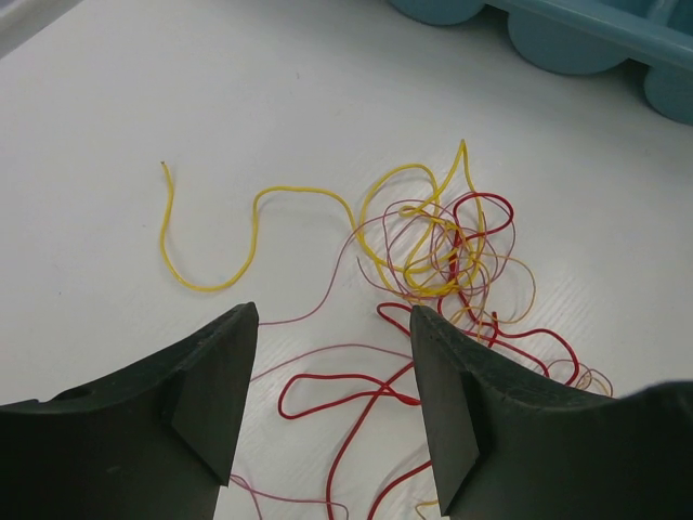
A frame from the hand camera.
<question>Which is the more distant of the point at (x=463, y=449) and the point at (x=173, y=234)?</question>
<answer>the point at (x=173, y=234)</answer>
<question>Could you estimate how far the point at (x=525, y=73) is from the camera in centimetres? Roughly is fine.</question>
<answer>~38 centimetres</answer>
<question>Next, the distance between the point at (x=463, y=449) and the point at (x=376, y=56). (Unit: centimetres) Roughly is fine.</question>
<answer>~37 centimetres</answer>
<question>Depth reading at the point at (x=136, y=133) in centimetres? Roughly is fine.</question>
<answer>~36 centimetres</answer>
